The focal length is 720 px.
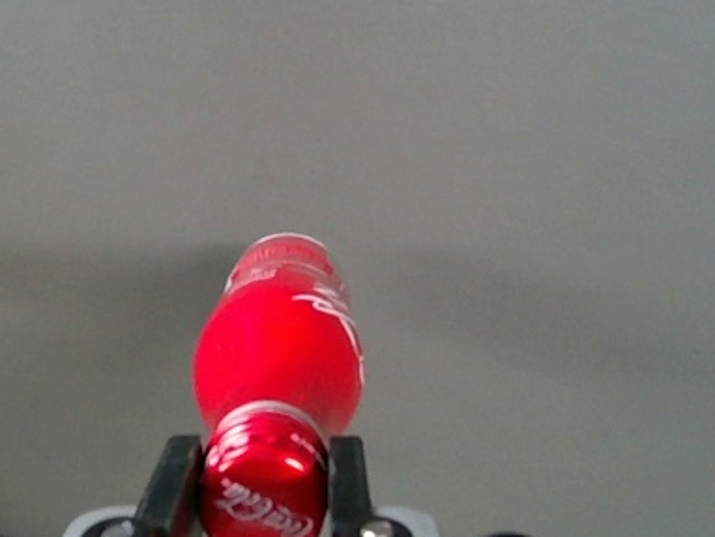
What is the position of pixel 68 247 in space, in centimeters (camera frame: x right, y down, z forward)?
(-17.2, -1.2, 41.6)

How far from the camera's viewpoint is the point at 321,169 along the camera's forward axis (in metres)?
0.413

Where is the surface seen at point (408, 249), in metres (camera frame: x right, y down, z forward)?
(0.030, -0.012, 0.430)

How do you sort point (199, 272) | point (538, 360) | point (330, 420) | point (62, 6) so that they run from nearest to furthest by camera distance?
1. point (330, 420)
2. point (62, 6)
3. point (199, 272)
4. point (538, 360)

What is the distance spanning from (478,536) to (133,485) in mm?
228

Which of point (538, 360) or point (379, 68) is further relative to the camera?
point (538, 360)

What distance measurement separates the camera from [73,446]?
454 millimetres

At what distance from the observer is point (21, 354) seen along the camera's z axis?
0.434 meters

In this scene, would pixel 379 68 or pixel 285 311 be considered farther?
pixel 379 68

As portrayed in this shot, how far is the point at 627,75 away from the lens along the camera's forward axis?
408 millimetres

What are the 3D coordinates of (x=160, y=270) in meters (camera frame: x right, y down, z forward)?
(-0.118, 0.001, 0.424)

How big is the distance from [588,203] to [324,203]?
0.153 m

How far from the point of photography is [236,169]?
41.0 cm

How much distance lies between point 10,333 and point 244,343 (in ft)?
1.024

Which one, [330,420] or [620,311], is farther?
[620,311]

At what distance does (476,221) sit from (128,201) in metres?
0.204

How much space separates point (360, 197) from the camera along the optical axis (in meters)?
0.419

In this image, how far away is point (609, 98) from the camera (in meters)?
0.411

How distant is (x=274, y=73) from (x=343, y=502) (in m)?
0.314

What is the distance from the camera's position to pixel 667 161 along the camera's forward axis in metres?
0.424

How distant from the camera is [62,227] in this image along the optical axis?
1.354 ft

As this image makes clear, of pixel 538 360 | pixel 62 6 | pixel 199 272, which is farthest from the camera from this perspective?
pixel 538 360

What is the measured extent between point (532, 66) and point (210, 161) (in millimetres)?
189
